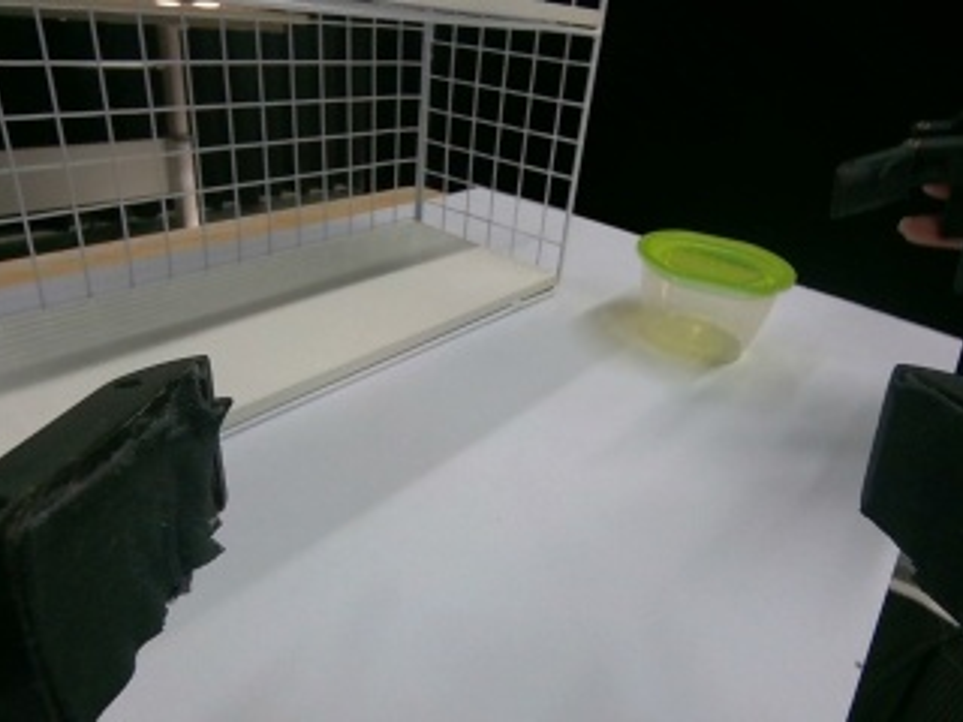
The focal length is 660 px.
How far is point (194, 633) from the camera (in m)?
0.219
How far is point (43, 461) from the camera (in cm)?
6.2
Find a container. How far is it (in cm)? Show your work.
Location: (714, 296)
Edges: (641, 290), (768, 315)
Size in the image = √((768 - 641)² + (315 - 290)²) = 129 px
Real size ≈ 8.3 cm
Distance from the camera = focal length · real size / size in the image = 660 · 8.3 / 129 = 42.5 cm
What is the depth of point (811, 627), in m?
0.251
